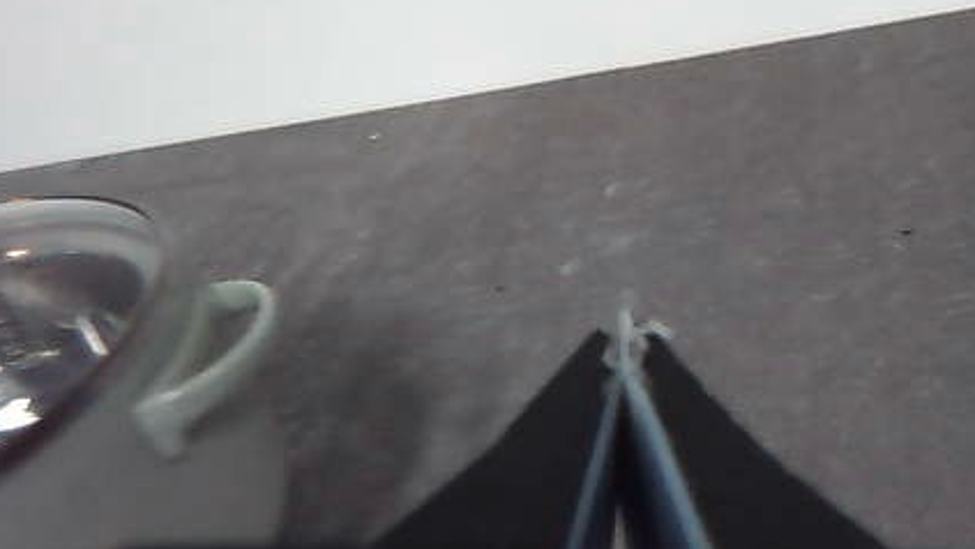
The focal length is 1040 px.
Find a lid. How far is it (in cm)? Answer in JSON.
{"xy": [8, 298], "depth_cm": 44.7}
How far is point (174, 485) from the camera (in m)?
0.356
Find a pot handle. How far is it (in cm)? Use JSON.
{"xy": [178, 397], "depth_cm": 34.8}
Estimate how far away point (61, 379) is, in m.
0.453
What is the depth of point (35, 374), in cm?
45.0
